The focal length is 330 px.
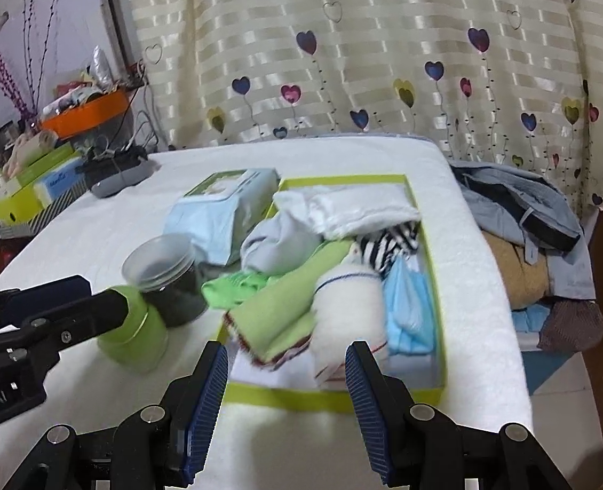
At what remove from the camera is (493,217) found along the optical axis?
58.9cm

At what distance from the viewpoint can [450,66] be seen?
63.0 cm

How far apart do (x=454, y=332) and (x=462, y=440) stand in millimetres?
180

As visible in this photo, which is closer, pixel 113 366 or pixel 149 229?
pixel 113 366

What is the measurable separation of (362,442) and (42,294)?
0.208 m

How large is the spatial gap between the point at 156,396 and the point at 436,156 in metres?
0.523

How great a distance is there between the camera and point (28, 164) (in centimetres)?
66.1

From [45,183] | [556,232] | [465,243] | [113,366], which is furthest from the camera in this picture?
[45,183]

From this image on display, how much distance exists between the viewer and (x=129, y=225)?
46.1 centimetres

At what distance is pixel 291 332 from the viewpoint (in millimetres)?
215

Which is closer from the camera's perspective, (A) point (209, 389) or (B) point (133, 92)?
(A) point (209, 389)

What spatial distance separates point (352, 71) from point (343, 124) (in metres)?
0.149

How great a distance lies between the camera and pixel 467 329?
8.97 inches

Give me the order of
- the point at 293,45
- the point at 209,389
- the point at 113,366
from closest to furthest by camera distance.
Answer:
the point at 209,389 < the point at 113,366 < the point at 293,45

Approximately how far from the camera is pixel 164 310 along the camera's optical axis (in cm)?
25.8

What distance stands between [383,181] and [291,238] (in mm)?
195

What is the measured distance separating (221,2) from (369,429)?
856mm

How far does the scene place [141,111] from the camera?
2.978ft

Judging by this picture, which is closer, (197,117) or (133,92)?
(197,117)

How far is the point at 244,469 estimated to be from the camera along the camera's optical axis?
0.166 meters

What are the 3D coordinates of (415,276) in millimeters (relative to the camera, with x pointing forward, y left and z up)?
(253, -92, -25)

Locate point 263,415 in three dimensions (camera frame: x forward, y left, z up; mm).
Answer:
(198, 24, -113)

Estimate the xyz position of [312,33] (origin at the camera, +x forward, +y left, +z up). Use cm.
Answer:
(66.9, -3.4, 50.6)
